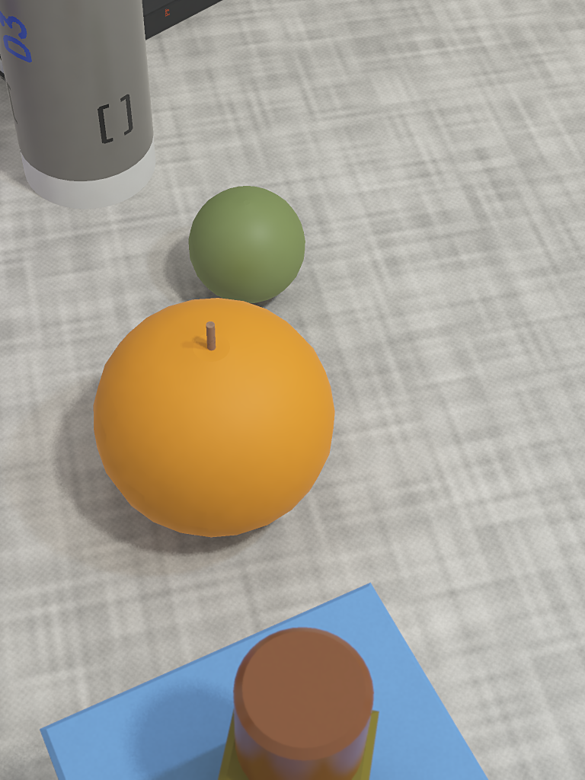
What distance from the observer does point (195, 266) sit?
0.437 m

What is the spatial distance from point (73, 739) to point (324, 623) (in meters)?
0.052

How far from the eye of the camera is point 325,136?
51.3 cm

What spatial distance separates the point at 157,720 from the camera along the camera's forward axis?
0.731 ft

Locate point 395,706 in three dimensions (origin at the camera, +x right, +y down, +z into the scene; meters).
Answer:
(0.019, 0.059, 0.226)

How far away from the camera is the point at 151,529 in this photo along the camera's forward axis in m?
0.394

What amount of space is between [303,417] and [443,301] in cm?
12.4

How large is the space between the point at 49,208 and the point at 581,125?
0.751ft

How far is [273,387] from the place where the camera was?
1.148 ft

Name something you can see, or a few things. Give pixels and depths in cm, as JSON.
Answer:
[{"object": "ball", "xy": [247, 244], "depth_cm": 42.2}]

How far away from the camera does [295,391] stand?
35.4 centimetres

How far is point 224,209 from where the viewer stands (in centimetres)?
42.6

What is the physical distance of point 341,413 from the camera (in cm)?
42.5

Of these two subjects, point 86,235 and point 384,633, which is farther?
point 86,235

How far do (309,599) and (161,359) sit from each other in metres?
0.091

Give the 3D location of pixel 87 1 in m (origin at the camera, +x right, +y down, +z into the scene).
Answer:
(-0.069, -0.132, 0.409)

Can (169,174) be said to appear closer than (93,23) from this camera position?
No

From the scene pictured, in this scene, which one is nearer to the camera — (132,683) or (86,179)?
(132,683)
